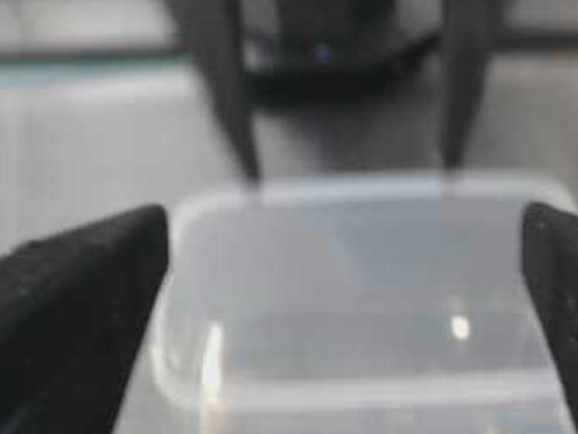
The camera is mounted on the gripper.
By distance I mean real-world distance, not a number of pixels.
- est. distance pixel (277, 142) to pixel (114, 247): 20.8 inches
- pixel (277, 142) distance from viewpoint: 26.2 inches
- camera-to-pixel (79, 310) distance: 5.2 inches
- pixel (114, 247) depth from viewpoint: 5.6 inches
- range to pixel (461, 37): 12.4 inches
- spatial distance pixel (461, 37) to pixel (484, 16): 0.3 inches
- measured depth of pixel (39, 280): 4.7 inches
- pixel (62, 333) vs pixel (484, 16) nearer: pixel (62, 333)
